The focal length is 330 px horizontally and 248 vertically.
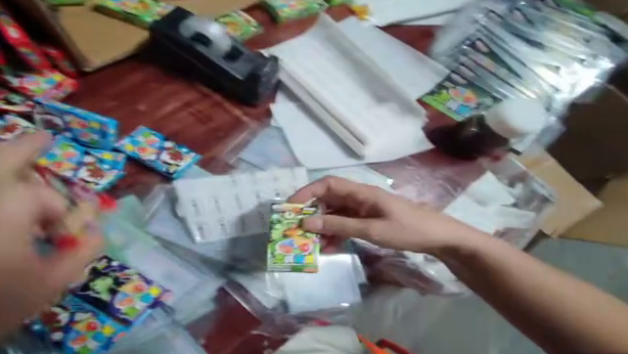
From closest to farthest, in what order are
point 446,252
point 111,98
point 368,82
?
1. point 446,252
2. point 111,98
3. point 368,82

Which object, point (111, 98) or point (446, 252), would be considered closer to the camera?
point (446, 252)

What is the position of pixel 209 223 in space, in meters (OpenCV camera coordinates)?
(-0.111, 0.064, 0.334)

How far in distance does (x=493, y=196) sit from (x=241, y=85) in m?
0.761

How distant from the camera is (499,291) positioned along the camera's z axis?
0.920ft

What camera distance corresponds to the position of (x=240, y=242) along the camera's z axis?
35.0cm

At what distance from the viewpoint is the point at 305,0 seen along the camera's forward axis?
1.639ft

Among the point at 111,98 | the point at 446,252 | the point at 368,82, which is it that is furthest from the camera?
the point at 368,82

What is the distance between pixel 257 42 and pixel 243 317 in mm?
468

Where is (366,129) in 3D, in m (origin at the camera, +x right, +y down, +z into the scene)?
(0.070, -0.085, 0.469)

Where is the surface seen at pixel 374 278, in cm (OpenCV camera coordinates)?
(17.5, 39.7, 95.7)

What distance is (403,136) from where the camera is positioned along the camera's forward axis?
0.466 metres

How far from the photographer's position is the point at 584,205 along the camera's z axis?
1117mm

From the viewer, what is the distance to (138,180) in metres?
0.354

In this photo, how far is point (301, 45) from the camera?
0.489 metres

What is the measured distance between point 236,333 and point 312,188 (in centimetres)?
21.4

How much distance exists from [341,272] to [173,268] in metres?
0.175

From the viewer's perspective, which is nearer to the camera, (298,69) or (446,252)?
(446,252)

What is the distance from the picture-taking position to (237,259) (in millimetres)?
340

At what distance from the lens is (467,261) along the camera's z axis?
280mm

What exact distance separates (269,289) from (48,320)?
199mm

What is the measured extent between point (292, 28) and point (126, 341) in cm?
55.8
